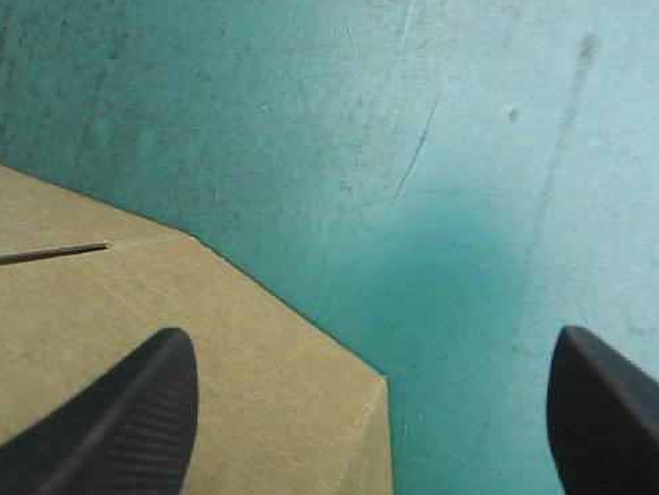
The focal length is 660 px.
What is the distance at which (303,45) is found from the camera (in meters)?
0.274

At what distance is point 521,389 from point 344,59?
0.152m

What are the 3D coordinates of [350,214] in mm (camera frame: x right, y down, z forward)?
(9, -14, 276)

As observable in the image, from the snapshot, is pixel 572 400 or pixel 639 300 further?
pixel 639 300

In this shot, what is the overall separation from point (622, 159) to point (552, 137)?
0.091 ft

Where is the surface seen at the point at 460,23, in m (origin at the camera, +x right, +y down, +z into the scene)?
(0.053, -0.090, 0.261)

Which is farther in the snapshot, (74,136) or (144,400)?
(74,136)

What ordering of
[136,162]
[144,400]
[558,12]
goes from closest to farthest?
[144,400] → [558,12] → [136,162]

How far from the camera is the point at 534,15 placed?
0.256 meters

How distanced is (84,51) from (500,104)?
181 millimetres

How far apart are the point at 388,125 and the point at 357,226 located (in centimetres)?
4.4

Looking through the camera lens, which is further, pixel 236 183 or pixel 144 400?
pixel 236 183

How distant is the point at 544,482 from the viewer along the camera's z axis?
27.1 cm

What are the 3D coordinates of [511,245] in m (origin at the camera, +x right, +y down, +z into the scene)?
(0.073, -0.001, 0.265)

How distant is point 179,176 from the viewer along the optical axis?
0.945 feet

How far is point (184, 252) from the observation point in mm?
264

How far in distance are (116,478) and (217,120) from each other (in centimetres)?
21.0

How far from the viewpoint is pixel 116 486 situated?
0.303ft

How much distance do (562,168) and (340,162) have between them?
3.52 inches

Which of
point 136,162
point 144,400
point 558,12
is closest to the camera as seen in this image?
point 144,400

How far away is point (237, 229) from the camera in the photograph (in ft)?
0.935

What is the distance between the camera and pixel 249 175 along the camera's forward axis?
282 mm

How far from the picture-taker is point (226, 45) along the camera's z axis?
0.918 feet
